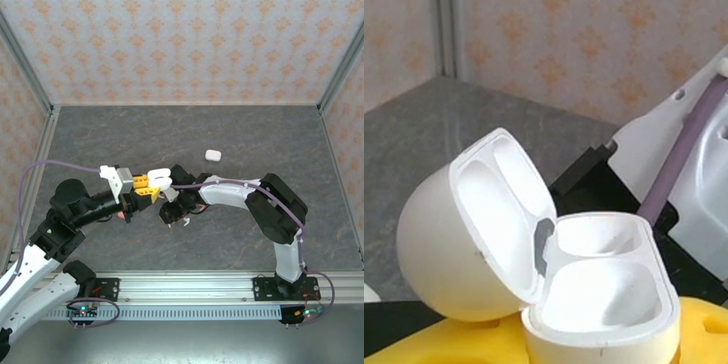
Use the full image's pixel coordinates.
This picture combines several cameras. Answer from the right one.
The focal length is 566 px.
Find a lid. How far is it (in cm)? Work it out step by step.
Pixel: (469, 231)
Opposite edges: (435, 174), (530, 303)
Apparent span = √((530 − 435)² + (303 − 174)²) = 160 px
Physical span ≈ 2.0 cm
Depth = focal length × physical span ÷ apparent span = 566 × 2.0 ÷ 160 = 7.1 cm
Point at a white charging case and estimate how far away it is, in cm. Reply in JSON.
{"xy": [599, 349], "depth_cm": 6.5}
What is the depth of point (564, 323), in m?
0.070
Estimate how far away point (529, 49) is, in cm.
92.5
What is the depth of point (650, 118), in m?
0.240
